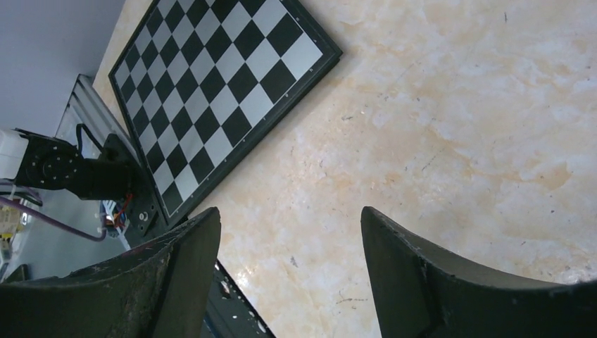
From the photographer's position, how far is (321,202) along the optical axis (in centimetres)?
30.6

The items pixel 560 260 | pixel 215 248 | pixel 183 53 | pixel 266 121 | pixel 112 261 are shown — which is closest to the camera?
pixel 112 261

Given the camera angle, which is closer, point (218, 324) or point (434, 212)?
point (434, 212)

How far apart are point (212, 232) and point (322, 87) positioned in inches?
8.84

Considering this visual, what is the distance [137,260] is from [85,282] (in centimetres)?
2.2

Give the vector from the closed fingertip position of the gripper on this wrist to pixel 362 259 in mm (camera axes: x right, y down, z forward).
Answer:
(63, 61, 130)

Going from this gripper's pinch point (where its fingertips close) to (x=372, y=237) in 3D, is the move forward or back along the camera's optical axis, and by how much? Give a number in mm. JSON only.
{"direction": "back", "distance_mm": 21}

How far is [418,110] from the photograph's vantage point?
0.261 metres

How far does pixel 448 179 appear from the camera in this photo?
0.804ft

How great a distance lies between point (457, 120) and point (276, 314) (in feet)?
0.852

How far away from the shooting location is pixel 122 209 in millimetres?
469

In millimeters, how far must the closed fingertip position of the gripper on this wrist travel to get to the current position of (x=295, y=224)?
176

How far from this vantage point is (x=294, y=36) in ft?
1.023

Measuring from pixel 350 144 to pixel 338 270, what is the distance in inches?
4.78

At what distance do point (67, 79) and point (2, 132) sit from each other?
0.346 meters

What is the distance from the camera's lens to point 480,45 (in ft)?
0.785

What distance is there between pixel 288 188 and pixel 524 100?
0.716 feet

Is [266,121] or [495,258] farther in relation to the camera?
[266,121]

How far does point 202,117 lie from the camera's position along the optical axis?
1.247 ft

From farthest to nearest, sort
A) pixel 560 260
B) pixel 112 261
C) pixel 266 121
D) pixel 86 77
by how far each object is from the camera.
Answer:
1. pixel 86 77
2. pixel 266 121
3. pixel 560 260
4. pixel 112 261

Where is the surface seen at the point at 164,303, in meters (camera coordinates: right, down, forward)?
(-0.038, 0.037, 0.084)

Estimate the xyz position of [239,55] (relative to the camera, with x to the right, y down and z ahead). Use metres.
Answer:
(-0.068, -0.133, 0.352)

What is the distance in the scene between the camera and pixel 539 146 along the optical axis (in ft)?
0.704

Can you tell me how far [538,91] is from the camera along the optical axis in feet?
0.713

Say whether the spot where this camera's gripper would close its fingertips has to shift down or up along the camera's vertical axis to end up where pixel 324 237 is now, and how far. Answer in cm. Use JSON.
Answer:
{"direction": "down", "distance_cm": 4.5}

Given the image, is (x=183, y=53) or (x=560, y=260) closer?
(x=560, y=260)

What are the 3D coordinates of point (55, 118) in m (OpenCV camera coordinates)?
(-0.523, -0.113, 0.648)
